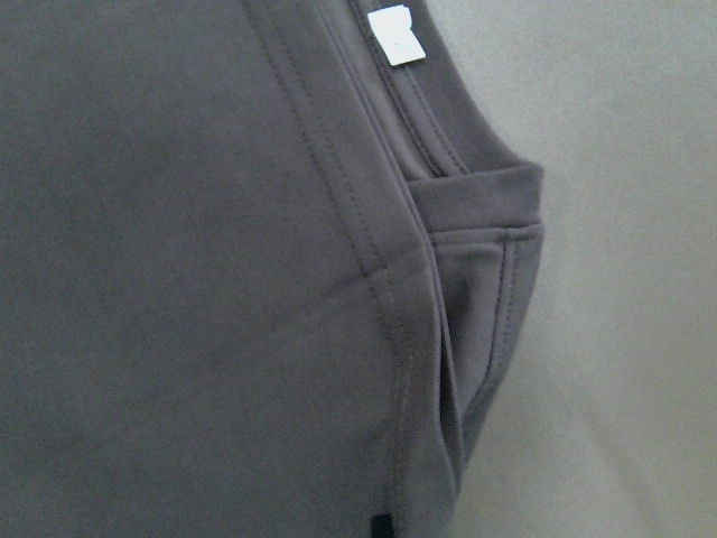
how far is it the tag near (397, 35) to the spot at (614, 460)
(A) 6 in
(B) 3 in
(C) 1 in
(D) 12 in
A
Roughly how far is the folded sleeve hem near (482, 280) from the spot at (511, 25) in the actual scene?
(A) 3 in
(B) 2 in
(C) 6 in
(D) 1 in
A
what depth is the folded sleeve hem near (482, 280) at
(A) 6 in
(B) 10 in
A
